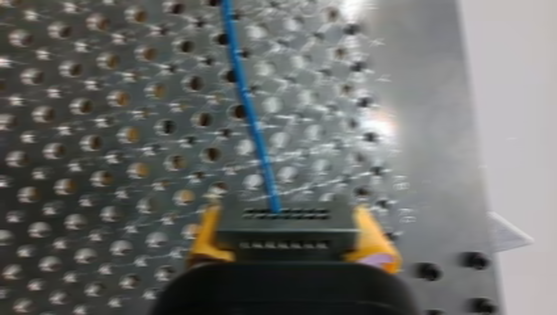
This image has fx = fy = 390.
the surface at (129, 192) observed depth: 0.22m.
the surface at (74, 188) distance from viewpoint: 0.22m.
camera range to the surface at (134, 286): 0.22m.
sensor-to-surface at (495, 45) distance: 0.23m.
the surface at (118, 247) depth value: 0.22m.
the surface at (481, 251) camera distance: 0.24m.
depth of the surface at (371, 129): 0.22m.
